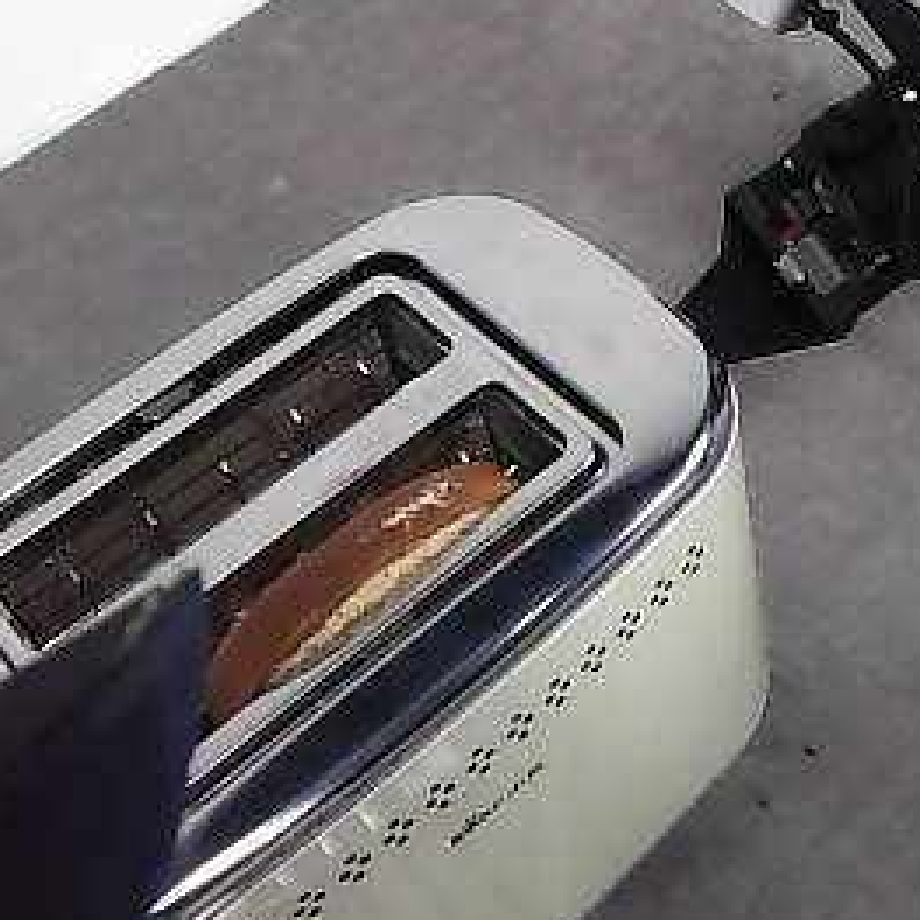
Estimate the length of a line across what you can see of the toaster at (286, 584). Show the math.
Actual span ≈ 21.7 cm
Edges: (116, 388), (577, 919)
Apparent span = √((577 − 116)² + (919 − 388)²) = 703 px
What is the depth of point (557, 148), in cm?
78.7
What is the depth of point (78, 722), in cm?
10.2
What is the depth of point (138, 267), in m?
0.764
